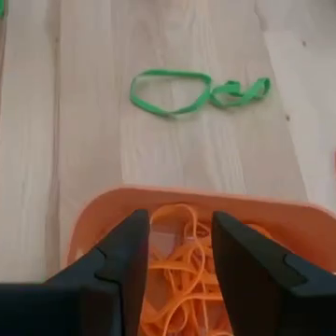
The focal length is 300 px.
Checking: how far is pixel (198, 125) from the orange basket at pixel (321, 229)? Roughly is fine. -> It's about 12 centimetres.
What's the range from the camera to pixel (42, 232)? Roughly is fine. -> About 21 centimetres.
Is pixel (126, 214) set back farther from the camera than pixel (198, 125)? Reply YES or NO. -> NO
